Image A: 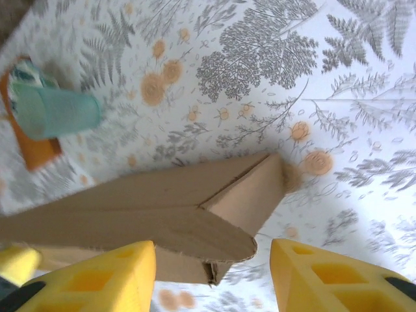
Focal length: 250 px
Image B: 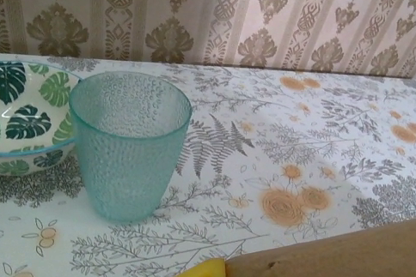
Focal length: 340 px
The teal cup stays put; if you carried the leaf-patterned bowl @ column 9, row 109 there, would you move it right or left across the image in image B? right
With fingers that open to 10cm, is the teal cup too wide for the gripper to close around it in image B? no
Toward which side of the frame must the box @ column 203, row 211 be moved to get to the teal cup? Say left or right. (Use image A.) left
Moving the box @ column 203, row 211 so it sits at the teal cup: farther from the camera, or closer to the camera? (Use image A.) farther
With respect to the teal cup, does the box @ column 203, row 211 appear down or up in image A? down
